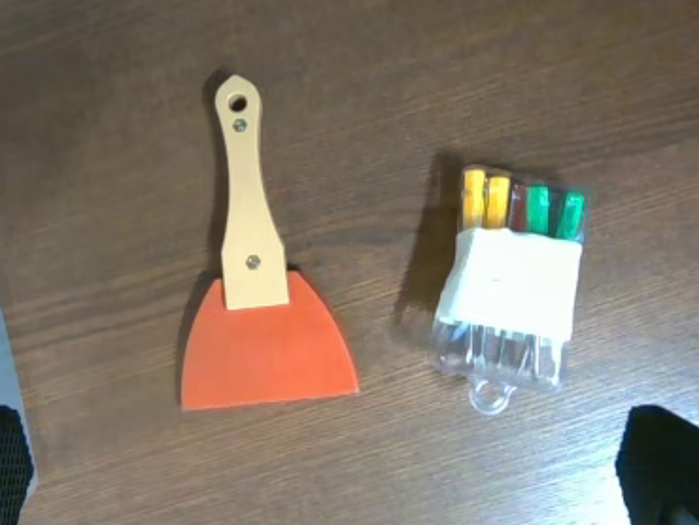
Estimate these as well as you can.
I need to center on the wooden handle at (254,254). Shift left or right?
left
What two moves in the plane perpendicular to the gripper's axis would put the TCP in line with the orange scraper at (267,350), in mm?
27mm to the left / 137mm down
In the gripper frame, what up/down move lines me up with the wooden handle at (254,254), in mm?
88mm down
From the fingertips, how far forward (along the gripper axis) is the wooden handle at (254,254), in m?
0.223m
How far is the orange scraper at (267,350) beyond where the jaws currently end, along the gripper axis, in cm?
20.3cm
